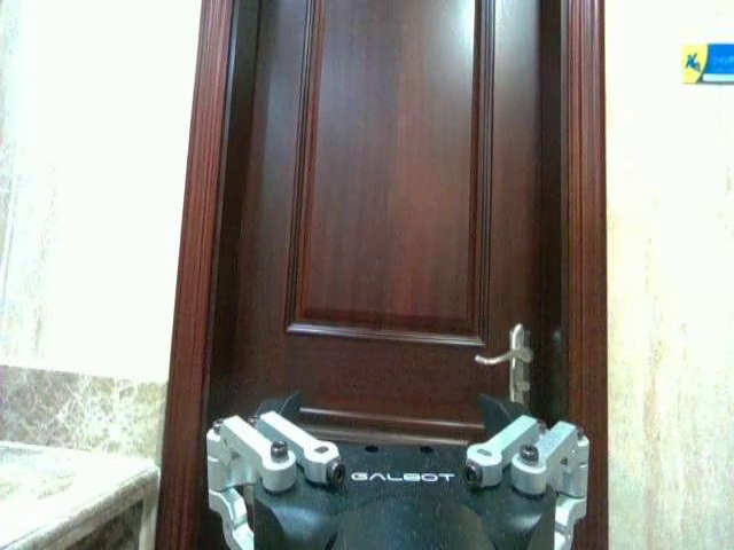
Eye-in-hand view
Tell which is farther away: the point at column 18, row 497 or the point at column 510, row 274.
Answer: point at column 510, row 274
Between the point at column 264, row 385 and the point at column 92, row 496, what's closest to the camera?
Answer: point at column 92, row 496
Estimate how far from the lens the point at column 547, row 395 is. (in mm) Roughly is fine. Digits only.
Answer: 760
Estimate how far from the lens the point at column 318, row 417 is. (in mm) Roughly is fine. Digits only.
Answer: 804
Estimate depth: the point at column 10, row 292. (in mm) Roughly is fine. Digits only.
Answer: 774
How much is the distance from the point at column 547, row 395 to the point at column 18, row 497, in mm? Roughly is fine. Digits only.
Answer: 925
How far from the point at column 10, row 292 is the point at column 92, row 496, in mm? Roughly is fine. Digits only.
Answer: 440
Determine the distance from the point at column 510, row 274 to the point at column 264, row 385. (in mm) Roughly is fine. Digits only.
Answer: 566
